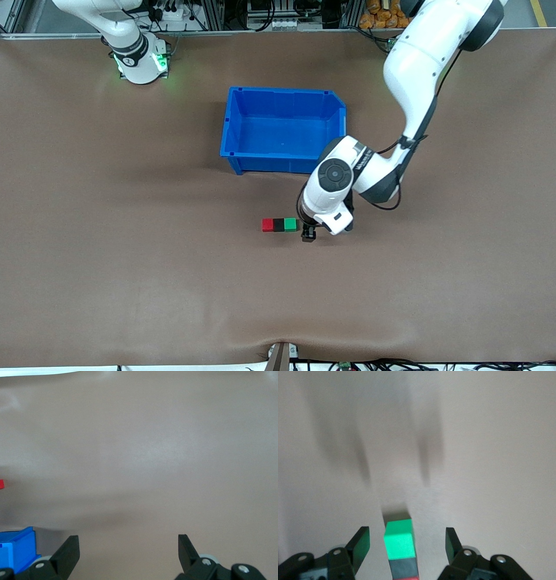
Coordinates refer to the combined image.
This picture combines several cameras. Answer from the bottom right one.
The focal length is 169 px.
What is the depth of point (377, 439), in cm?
19.4
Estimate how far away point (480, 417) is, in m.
0.191
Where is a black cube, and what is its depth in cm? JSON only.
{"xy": [404, 568], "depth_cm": 18.7}
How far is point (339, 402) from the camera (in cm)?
18.2
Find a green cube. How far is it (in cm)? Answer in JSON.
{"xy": [399, 542], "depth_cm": 17.9}
